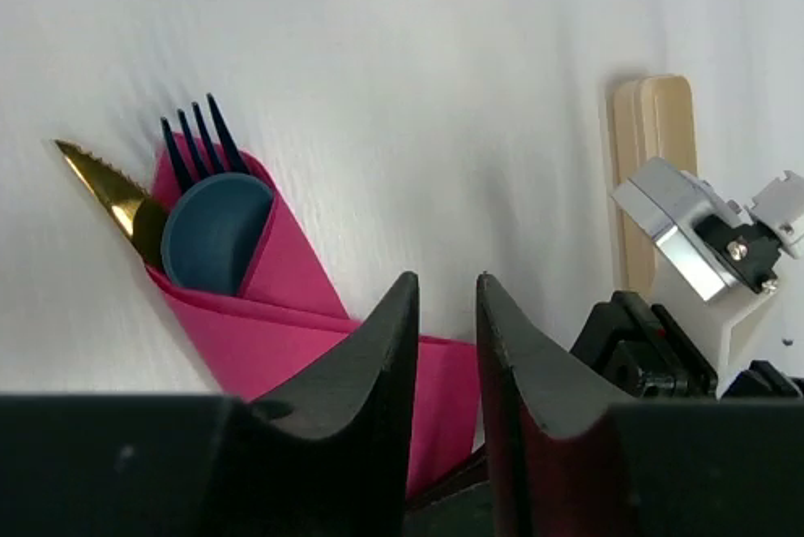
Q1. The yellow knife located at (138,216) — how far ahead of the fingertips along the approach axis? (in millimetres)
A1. Approximately 43mm

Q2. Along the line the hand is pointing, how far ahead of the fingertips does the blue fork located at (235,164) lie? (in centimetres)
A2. Approximately 6.7cm

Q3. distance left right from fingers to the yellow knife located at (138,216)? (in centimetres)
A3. Left by 9.5cm

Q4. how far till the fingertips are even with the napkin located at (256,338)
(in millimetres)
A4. Approximately 25mm

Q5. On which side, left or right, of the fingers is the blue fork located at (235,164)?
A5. Left

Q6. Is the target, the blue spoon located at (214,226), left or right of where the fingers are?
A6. Left

